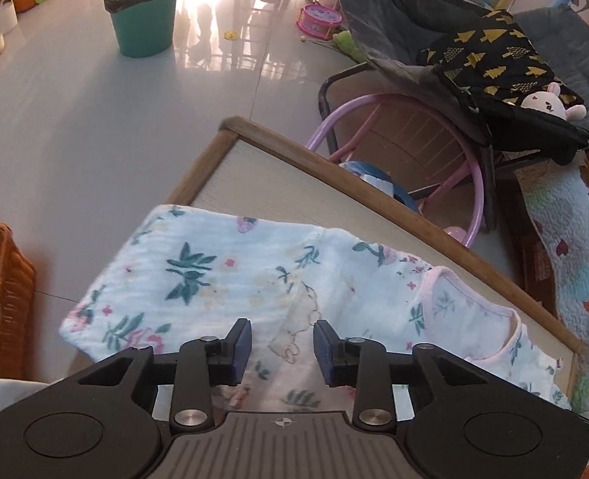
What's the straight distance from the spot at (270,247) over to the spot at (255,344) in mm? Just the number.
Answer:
65
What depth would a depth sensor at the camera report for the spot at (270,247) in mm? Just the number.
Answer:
208
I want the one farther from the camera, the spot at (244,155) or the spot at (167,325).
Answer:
spot at (244,155)
